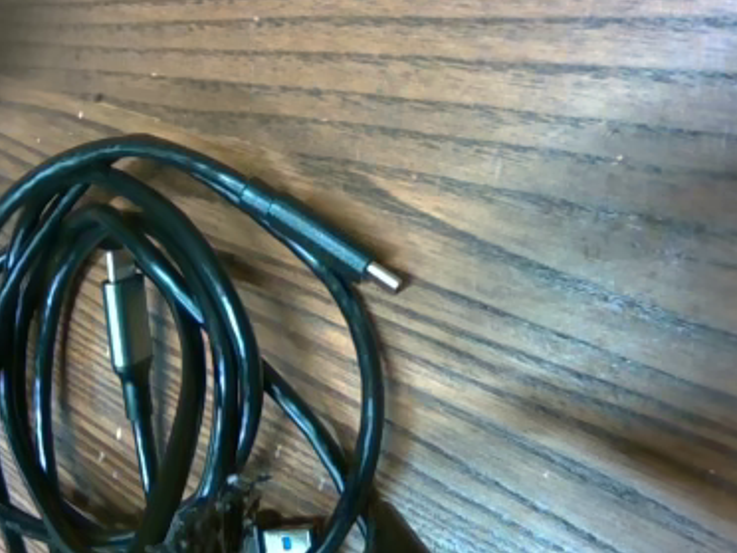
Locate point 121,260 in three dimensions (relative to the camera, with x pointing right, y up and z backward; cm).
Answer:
(-6.2, 0.4, -15.6)

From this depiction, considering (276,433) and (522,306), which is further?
(276,433)

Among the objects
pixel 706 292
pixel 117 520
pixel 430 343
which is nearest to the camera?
pixel 706 292

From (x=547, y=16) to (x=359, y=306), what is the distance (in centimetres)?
6.3

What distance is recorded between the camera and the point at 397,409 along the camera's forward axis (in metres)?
0.132

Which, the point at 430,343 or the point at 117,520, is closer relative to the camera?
the point at 430,343

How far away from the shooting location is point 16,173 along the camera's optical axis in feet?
0.606

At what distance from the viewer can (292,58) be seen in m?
0.140

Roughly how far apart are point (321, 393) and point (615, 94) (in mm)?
81

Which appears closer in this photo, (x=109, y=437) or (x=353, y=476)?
(x=353, y=476)

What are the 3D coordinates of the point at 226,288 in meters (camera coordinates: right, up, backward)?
(-0.030, -0.003, -0.135)

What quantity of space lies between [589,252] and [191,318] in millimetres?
83

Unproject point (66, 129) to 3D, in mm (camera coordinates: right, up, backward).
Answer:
(-85, 41, -174)

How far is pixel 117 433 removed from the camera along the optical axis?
17.0 cm

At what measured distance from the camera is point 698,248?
0.107 metres

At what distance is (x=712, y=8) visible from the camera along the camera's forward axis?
0.105 meters

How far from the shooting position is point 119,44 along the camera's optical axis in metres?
0.163

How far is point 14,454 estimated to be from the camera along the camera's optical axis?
16.9cm

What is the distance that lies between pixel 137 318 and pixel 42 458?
0.180ft

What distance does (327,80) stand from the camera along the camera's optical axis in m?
0.136

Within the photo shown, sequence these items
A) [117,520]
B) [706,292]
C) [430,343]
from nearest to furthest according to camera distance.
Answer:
[706,292], [430,343], [117,520]

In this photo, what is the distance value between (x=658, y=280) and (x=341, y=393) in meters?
0.065

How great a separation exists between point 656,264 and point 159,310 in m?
0.113
